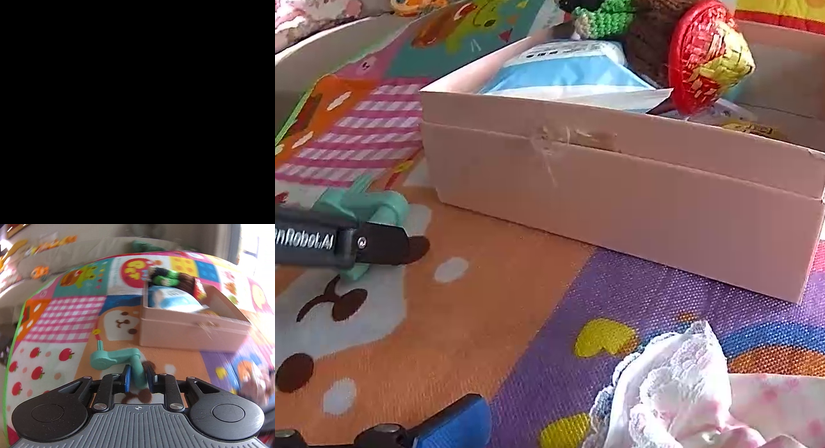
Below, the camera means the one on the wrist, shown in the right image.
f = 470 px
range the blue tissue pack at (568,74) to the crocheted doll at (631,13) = 7.7 cm.
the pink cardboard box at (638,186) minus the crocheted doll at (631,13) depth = -8.2 cm.
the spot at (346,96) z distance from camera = 55.0 cm.
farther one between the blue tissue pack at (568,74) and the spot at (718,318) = The blue tissue pack at (568,74).
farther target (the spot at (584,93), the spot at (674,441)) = The spot at (584,93).
